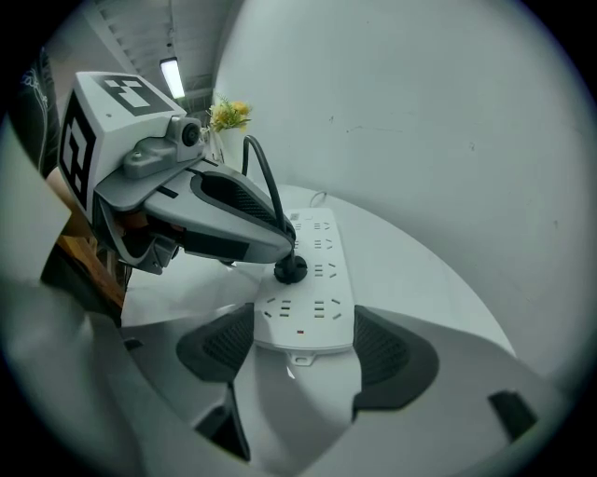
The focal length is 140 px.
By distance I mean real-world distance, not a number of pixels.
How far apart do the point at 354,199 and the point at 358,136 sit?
0.541 feet

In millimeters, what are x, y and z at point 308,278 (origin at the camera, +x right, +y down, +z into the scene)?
(9, 42, 141)

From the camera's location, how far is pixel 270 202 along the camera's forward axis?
0.14 meters

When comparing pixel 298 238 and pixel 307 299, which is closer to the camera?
pixel 307 299

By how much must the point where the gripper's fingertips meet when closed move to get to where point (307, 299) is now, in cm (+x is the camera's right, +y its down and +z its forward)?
(1.4, 0.3, 1.5)

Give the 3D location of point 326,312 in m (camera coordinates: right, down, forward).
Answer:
(0.022, 0.064, 0.110)

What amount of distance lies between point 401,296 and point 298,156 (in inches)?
21.73

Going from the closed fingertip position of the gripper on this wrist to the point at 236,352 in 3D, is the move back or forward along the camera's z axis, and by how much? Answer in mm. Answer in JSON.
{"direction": "back", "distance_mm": 54}

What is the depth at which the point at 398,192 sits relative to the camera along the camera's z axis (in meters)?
0.26

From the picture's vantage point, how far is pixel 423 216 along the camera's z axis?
22.7cm

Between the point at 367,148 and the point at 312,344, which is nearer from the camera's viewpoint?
the point at 312,344

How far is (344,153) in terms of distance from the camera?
0.34 metres

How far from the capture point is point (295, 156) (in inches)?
20.63

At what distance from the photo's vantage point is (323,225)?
0.21 m

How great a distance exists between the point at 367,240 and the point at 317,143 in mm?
352

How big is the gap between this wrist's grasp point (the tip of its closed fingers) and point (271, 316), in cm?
2.3

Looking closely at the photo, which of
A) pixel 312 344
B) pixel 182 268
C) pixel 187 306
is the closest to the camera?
pixel 312 344

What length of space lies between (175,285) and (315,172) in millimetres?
491

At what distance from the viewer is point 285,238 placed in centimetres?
12.2

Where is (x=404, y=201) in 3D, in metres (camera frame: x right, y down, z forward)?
(0.222, -0.076, 0.253)

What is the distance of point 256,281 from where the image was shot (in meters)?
0.18

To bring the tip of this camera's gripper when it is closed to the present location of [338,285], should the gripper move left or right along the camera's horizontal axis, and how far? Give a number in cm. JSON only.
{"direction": "right", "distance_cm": 4.4}

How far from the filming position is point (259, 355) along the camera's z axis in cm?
10.7

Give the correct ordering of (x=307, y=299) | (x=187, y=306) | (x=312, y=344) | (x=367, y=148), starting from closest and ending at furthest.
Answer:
1. (x=312, y=344)
2. (x=307, y=299)
3. (x=187, y=306)
4. (x=367, y=148)

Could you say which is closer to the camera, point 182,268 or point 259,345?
point 259,345

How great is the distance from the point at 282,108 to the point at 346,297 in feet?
2.25

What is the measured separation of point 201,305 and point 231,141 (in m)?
0.49
